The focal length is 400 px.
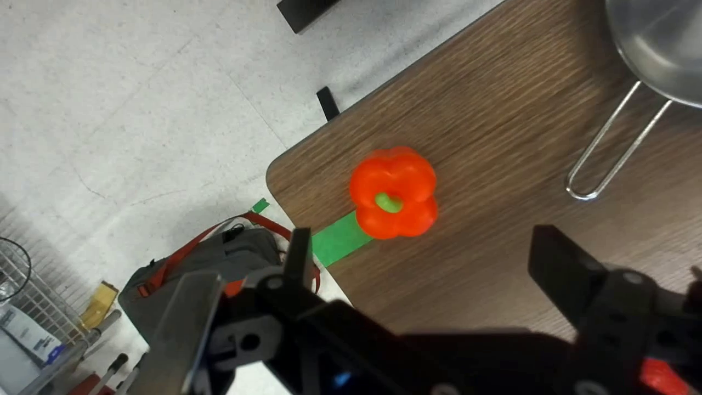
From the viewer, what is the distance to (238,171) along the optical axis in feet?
3.194

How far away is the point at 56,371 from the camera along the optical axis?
100.0cm

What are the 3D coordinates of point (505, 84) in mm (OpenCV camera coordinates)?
(93, -69, 243)

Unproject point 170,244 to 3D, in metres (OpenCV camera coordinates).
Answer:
(-0.465, 0.118, 1.035)

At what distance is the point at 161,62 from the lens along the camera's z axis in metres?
0.921

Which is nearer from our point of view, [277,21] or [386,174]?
[386,174]

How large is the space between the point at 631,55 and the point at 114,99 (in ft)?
3.380

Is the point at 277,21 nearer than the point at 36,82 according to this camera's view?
Yes

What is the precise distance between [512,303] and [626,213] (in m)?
0.093

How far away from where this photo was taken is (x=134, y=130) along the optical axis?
96.3cm

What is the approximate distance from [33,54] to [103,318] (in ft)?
2.232

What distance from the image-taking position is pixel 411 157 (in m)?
0.209

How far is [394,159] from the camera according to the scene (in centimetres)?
21.0

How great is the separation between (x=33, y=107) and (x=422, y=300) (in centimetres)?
109.3

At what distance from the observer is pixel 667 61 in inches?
8.92

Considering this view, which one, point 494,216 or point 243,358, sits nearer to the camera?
point 243,358

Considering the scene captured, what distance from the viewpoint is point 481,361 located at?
87 mm

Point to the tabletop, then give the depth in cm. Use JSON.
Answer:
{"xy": [493, 143], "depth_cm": 25.2}

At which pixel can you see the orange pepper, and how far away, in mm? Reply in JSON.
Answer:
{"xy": [392, 193], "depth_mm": 203}
